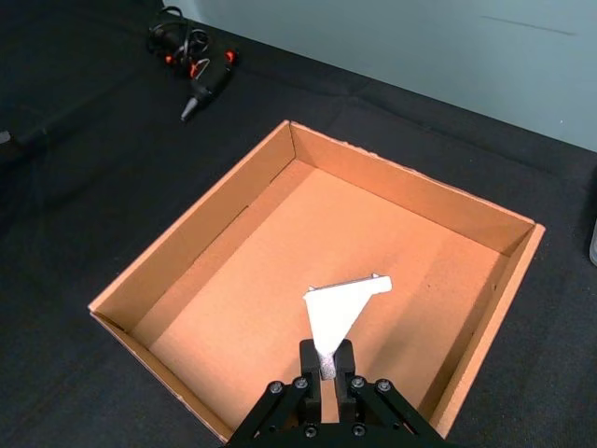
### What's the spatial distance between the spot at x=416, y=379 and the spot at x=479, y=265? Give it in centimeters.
9.3

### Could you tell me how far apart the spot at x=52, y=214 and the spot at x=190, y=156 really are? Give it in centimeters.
13.3

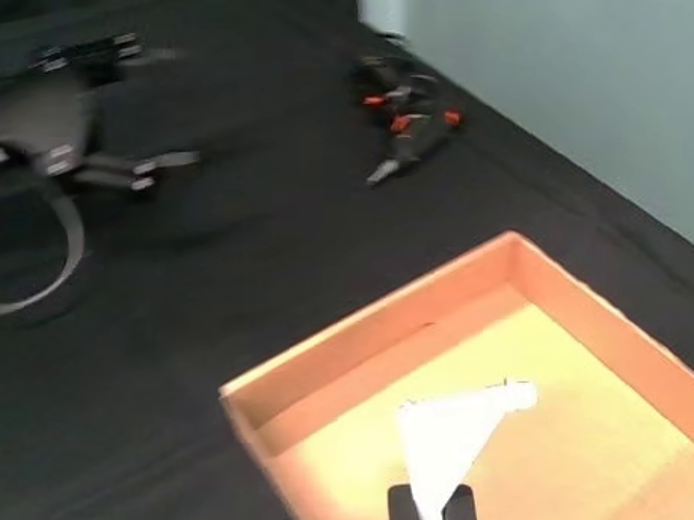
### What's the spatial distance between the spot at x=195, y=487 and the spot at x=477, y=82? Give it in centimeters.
84.3

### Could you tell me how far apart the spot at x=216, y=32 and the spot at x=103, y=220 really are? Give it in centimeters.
30.0

